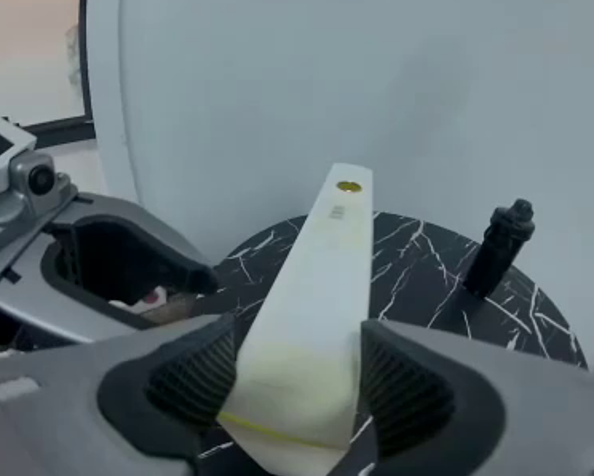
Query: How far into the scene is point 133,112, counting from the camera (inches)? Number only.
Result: 29.7
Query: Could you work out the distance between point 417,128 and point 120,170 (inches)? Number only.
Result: 47.7
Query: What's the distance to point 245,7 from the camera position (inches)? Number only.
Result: 29.1
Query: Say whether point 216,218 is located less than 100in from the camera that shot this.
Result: yes
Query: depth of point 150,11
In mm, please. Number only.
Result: 576
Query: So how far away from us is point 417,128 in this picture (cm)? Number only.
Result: 86.4
